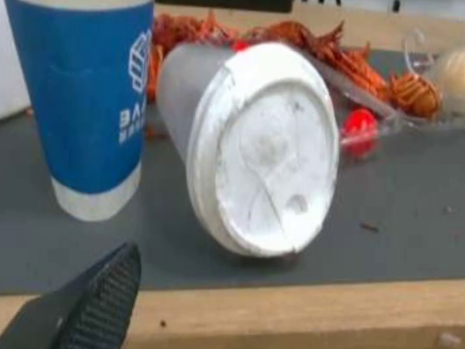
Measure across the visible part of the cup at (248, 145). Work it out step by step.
Physical size ≈ 7.6 cm
Endpoints: (185, 166), (333, 117)
Apparent size = √((333 - 185)² + (166 - 117)²) = 156 px
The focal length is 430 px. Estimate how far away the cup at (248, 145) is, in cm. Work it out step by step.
Depth = focal length × physical size / apparent size = 430 × 7.6 / 156 = 20.9 cm
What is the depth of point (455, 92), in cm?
41.3
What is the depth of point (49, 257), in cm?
22.6
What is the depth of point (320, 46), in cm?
45.4
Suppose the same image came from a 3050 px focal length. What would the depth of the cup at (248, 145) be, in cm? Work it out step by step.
Depth = focal length × physical size / apparent size = 3050 × 7.6 / 156 = 148.6 cm
